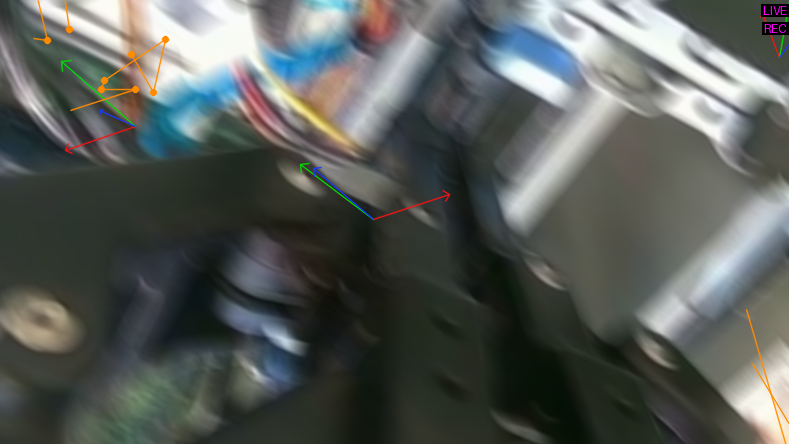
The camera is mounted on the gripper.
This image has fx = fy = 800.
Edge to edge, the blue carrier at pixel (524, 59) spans 11 mm.
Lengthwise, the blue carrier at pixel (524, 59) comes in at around 18 mm.
